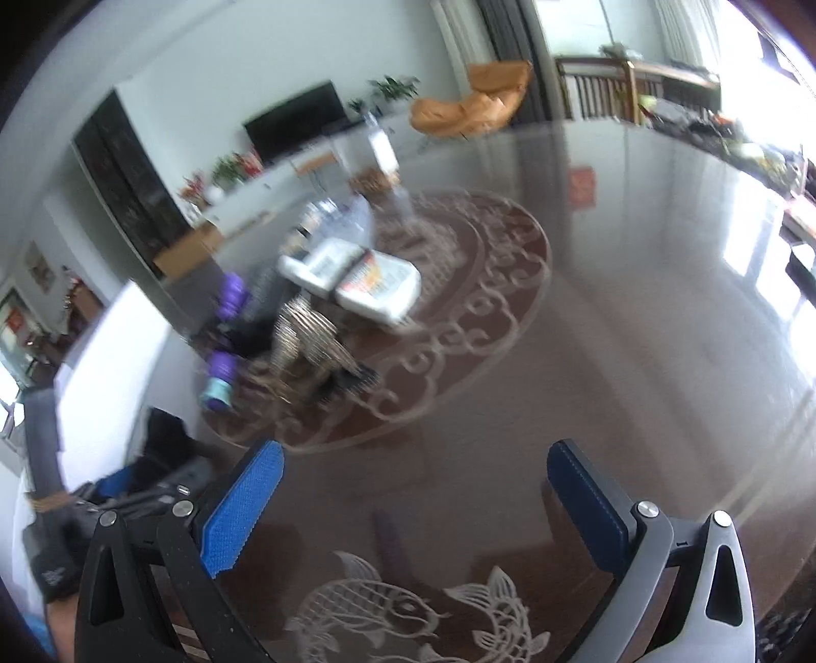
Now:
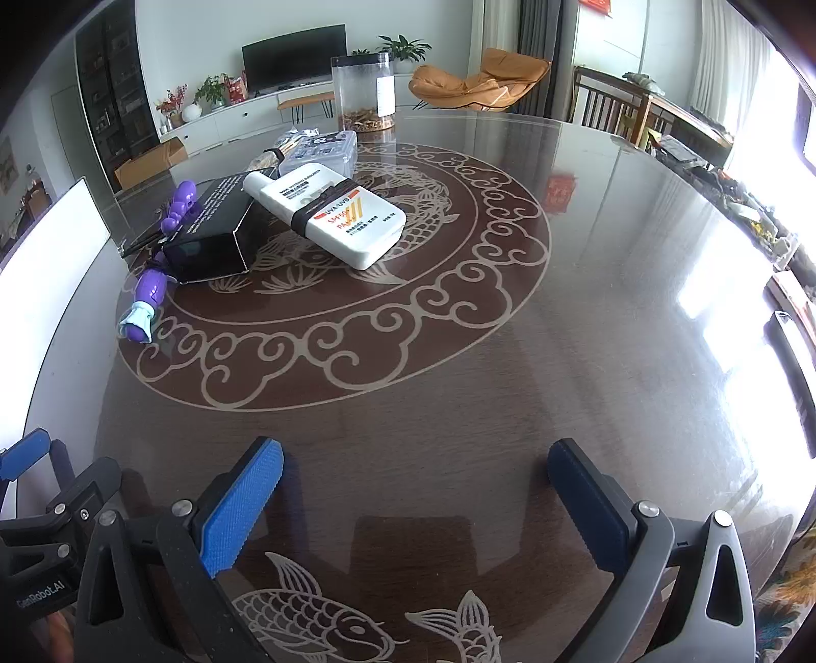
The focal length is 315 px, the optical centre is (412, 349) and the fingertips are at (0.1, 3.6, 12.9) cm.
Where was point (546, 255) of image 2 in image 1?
[548, 270]
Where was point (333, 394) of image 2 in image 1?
[380, 427]
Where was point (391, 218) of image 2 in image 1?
[405, 275]
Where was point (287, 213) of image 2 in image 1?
[319, 290]
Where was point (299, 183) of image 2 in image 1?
[323, 261]
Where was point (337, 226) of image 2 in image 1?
[362, 292]
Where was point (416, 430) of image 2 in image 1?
[447, 444]
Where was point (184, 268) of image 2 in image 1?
[246, 346]
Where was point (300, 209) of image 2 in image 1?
[329, 284]
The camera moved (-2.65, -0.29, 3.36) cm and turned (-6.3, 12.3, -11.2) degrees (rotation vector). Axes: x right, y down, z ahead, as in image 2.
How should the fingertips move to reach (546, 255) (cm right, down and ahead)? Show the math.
In image 1: (548, 270)
Lens distortion: noticeable, but triangulation still works here
With the camera's turn undone = (548, 270) rotated by (6.3, -12.3, 11.2) degrees = (492, 260)
Disparity in x = 492 − 546 = -54 px
Pixels from centre = 492 − 412 = 80 px
Depth = (focal length × move right − pixels from centre × move ahead) ÷ disparity = (315 × (-2.65) − 80 × 3.36) ÷ (-54) = (-834.75 − 268.8) ÷ (-54) = -1103.55 ÷ (-54) = 20.4 cm
Right of the camera ≈ 9.6 cm
Down from the camera ≈ -6.7 cm
Offset = (right, down, depth) − fingertips = (9.6, -6.7, 20.4) − (0.1, 3.6, 12.9) = (9.5, -10.3, 7.5) cm
Between the fingers? no
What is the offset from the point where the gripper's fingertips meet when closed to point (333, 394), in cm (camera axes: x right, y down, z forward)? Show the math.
In image 1: (380, 427)
Lens distortion: small
With the camera's turn undone = (380, 427) rotated by (6.3, -12.3, 11.2) degrees = (299, 380)
Disparity in x = 299 − 333 = -34 px
Pixels from centre = 299 − 412 = -113 px
Depth = (focal length × move right − pixels from centre × move ahead) ÷ disparity = (315 × (-2.65) − (-113) × 3.36) ÷ (-34) = (-834.75 − (-379.68)) ÷ (-34) = -455.07 ÷ (-34) = 13.4 cm
Right of the camera ≈ -3.5 cm
Down from the camera ≈ 2.0 cm
Offset = (right, down, depth) − fingertips = (-3.5, 2.0, 13.4) − (0.1, 3.6, 12.9) = (-3.6, -1.6, 0.5) cm
Between the fingers? maybe
